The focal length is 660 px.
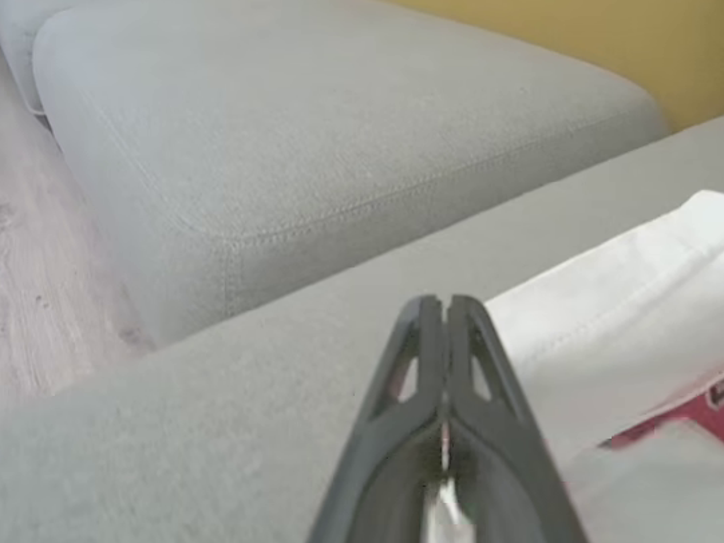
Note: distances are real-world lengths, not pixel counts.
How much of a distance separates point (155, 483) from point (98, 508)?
0.071 ft

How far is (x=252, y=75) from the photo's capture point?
0.76m

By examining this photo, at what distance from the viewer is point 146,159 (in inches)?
25.80

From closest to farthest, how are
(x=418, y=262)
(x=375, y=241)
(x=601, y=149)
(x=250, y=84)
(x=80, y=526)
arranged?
(x=80, y=526), (x=418, y=262), (x=375, y=241), (x=601, y=149), (x=250, y=84)

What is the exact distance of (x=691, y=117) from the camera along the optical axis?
71.9cm

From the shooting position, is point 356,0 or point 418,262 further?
point 356,0

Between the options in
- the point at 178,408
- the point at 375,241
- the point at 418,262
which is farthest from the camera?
the point at 375,241

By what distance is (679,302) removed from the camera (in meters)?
0.14

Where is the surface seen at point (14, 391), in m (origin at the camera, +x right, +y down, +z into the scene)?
(-0.458, 0.159, 0.919)

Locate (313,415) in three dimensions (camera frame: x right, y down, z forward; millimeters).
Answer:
(-19, 61, 280)

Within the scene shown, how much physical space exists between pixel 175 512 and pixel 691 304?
19.8cm

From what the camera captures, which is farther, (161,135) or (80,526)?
(161,135)

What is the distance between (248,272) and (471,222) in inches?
7.18

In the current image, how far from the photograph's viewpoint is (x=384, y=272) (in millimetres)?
394

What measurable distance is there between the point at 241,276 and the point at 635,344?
1.355ft

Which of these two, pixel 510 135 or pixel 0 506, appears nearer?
pixel 0 506

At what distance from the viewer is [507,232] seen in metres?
0.40

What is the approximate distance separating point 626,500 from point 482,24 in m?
0.92

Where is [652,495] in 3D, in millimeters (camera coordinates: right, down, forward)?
(93, 72, 200)

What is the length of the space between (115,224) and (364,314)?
47.1 cm

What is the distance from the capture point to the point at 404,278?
0.37 m

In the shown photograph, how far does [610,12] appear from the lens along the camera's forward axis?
2.511 ft

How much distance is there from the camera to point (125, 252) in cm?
69.6
